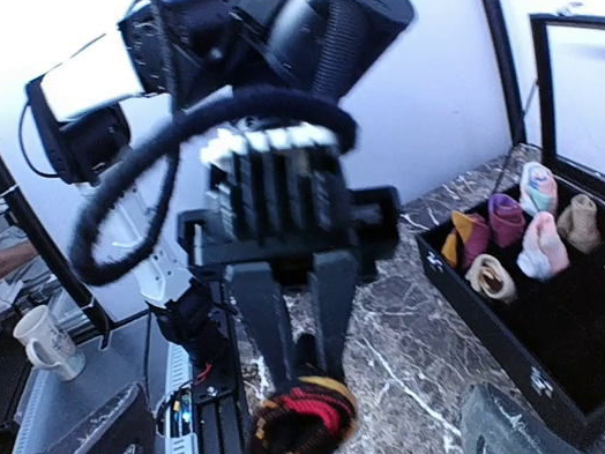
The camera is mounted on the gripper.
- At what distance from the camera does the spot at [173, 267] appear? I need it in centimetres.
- roughly 50.2 cm
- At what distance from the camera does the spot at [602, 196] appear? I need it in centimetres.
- roughly 43.0 cm
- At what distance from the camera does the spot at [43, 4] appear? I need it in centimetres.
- roughly 49.8 cm
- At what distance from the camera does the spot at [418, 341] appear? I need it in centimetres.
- roughly 48.3 cm
